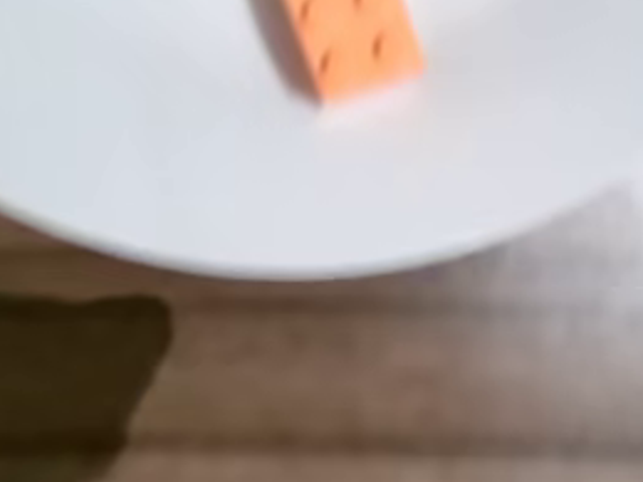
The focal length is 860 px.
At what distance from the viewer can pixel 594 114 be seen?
128mm

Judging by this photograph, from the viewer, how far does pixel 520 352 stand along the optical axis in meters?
0.149

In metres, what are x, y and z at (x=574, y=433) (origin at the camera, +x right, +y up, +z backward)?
(0.045, -0.034, -0.150)

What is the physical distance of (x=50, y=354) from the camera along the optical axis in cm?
14.4

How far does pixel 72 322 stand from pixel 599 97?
9.1 centimetres

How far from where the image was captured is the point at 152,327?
0.476 ft

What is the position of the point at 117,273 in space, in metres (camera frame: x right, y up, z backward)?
(-0.034, -0.005, -0.144)

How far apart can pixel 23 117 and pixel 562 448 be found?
0.105m

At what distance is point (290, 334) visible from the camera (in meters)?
0.147

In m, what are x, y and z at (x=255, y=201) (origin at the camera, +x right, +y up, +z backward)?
(-0.010, 0.006, -0.127)

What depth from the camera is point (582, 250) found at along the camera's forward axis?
148 millimetres

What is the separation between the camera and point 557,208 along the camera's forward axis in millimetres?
127

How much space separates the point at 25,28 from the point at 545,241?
0.089 m

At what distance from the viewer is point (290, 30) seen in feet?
0.438

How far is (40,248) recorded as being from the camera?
14.3 cm

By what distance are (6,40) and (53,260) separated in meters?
0.036

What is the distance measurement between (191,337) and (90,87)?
0.045m

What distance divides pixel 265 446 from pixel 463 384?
0.036 metres
